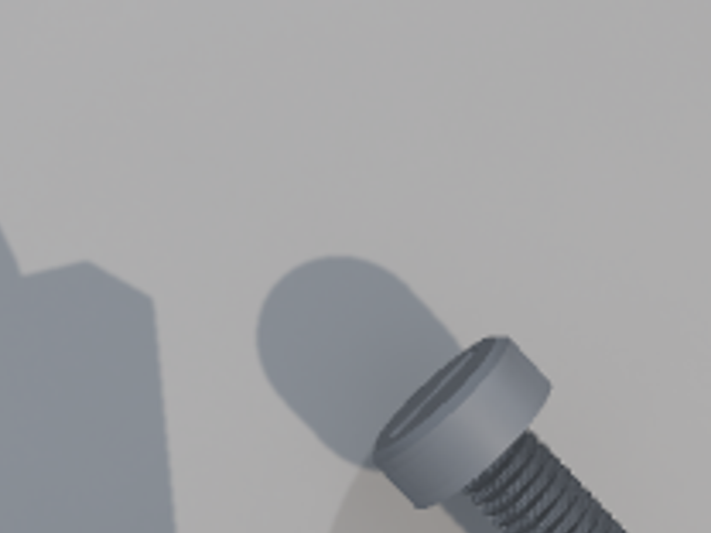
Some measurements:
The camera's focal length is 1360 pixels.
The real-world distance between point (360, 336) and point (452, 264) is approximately 11 millimeters.
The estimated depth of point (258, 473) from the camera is 114 millimeters.
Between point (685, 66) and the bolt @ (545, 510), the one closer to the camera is the bolt @ (545, 510).
